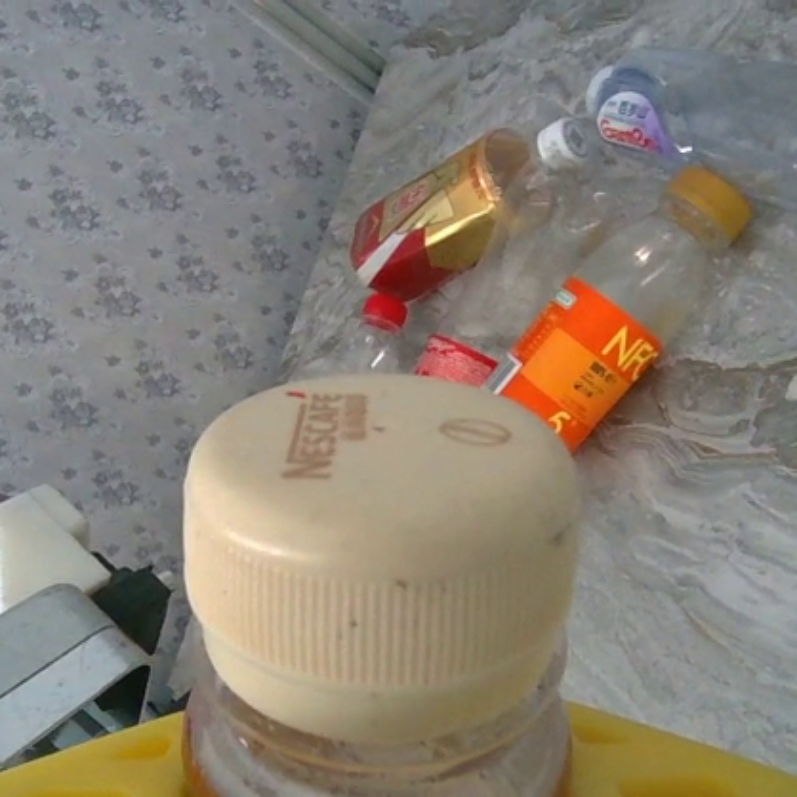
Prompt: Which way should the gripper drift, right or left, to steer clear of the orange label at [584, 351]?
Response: left

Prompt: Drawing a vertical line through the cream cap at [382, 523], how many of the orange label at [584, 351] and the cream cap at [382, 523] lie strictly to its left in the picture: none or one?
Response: none

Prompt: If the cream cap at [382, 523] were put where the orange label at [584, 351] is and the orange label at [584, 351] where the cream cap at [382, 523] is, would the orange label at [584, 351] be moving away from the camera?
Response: no

